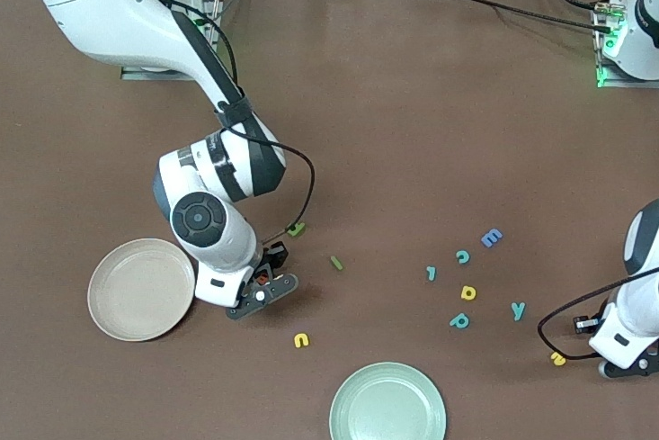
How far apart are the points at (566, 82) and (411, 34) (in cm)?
35.4
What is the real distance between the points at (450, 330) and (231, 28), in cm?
83.7
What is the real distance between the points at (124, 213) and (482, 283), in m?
0.717
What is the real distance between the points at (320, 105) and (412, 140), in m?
0.212
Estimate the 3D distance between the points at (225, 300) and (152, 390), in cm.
29.3
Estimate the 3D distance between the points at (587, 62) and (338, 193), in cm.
61.8
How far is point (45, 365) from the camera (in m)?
1.060
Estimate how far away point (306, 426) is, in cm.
102.7
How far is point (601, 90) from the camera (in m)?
1.255
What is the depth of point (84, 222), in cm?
115.7
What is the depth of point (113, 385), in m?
1.050
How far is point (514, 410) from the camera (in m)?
1.037
